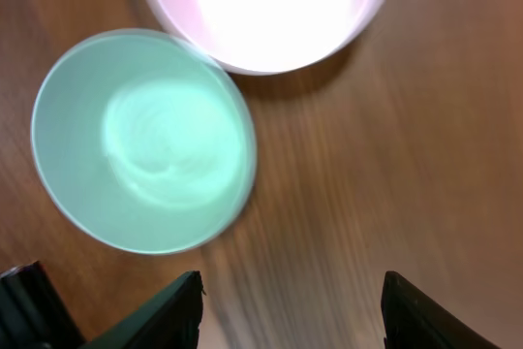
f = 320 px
Question: Advance the TCP 9 cm along its approach direction: would it remain short of the pale green bowl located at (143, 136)? Write 1 for yes and 0 for no.
Answer: 1

Question: Operator question: is the pale green bowl to the gripper's left in this view? Write 1 for yes and 0 for no.
Answer: 1

Question: What vertical jog, in the gripper frame, puts the fingertips in line with the pale green bowl? Reply in plain English.
Answer: In gripper coordinates, the vertical delta from the gripper's pointing axis to the pale green bowl is 0.1 cm up.

